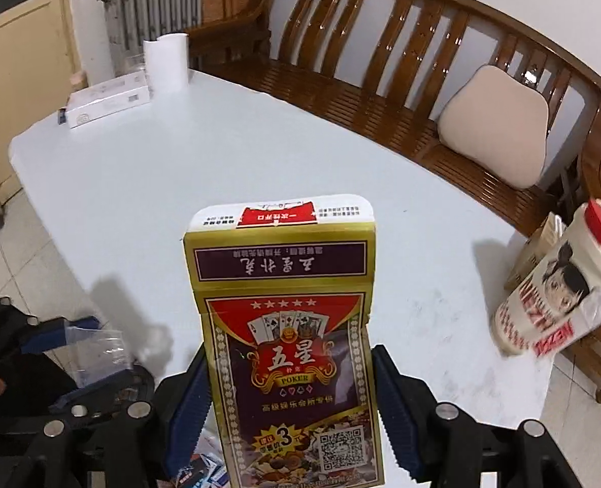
<question>Along the optical axis, what's the offset from the spot at pixel (195,75) to the spot at pixel (430,155) (inches)?</question>
<answer>about 10.9 in</answer>
<question>Let me know the depth of the spot at pixel (334,459). [inches]</question>
<answer>about 3.7 in</answer>
<question>From where this photo was taken, how far away is the spot at pixel (98,436) (inches)?</question>
<answer>about 2.3 in</answer>
<question>Guess how far the spot at pixel (461,48) is from the lens. [inches]</question>
<answer>about 37.8 in</answer>
<question>What's the distance from my viewpoint to the spot at pixel (102,163) (inches)?</question>
<answer>about 16.7 in</answer>
<question>How far does the camera sit from the spot at pixel (365,140) (inches)?</question>
<answer>about 20.5 in</answer>
<question>I need the actual distance from the spot at pixel (98,436) to the spot at pixel (365,140), not the on-screen one. [inches]</question>
<answer>about 21.4 in</answer>
